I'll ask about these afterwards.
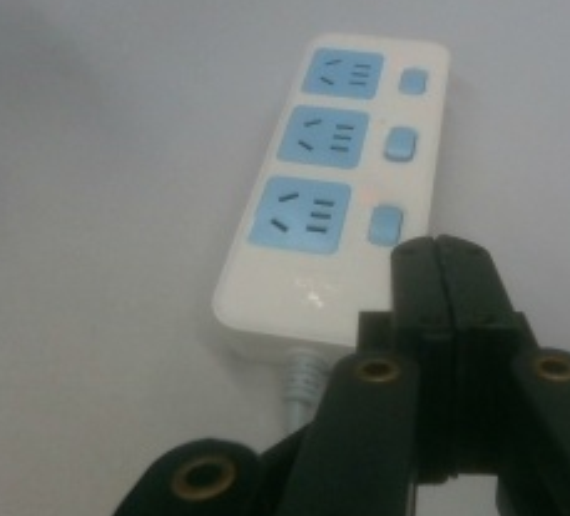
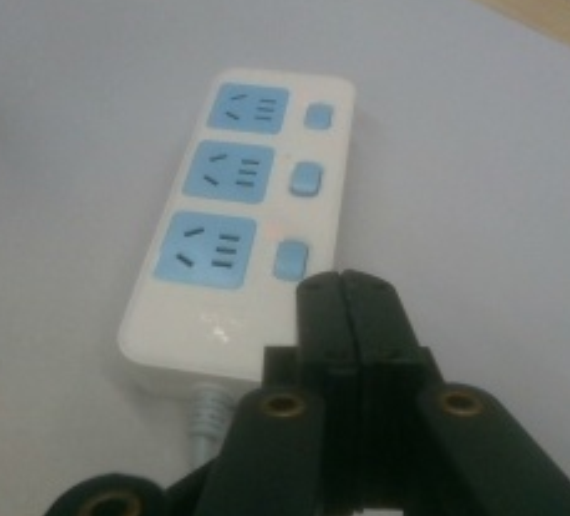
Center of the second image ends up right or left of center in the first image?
right
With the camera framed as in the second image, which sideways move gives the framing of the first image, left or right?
left
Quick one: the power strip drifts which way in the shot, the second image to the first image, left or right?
right
